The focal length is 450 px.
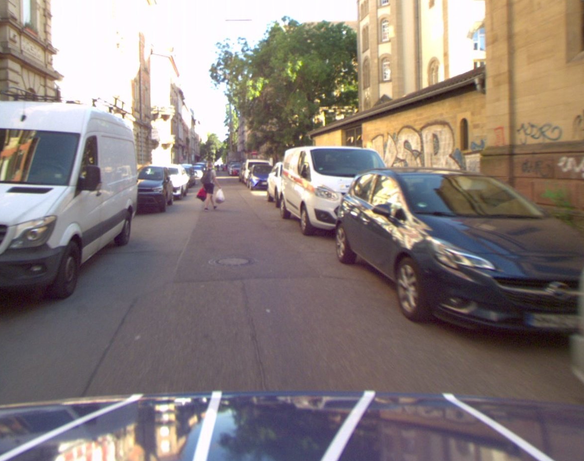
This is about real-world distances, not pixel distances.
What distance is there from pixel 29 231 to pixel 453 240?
13.8ft

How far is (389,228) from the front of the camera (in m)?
5.12

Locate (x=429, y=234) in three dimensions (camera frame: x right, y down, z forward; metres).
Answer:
(1.26, 0.02, 4.66)

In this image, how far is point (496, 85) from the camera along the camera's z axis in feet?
34.7

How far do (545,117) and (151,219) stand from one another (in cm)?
1036

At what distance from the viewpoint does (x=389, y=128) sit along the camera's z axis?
17885 millimetres

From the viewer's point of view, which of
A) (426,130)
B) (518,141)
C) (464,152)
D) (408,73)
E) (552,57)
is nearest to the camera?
(552,57)

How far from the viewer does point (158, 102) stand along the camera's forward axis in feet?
161

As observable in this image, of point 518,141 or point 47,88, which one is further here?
point 47,88

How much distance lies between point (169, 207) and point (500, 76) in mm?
11851

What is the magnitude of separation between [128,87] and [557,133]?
82.5 ft

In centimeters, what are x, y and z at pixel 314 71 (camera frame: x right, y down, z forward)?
(122, -1009, 2803)

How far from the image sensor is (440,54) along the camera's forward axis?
2860cm

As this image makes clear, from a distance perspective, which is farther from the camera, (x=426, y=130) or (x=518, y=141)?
(x=426, y=130)

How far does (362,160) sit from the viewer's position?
439 inches

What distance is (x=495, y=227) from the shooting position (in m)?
4.90

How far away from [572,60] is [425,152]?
6.60m

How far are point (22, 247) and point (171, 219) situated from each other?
9.21m

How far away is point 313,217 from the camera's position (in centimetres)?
928

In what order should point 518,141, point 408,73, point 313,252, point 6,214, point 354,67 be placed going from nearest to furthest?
point 6,214 → point 313,252 → point 518,141 → point 408,73 → point 354,67

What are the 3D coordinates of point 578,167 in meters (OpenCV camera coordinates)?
(4.80, -1.15, 8.62)

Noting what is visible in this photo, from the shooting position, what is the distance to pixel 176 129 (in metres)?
59.1

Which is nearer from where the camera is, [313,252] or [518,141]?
[313,252]
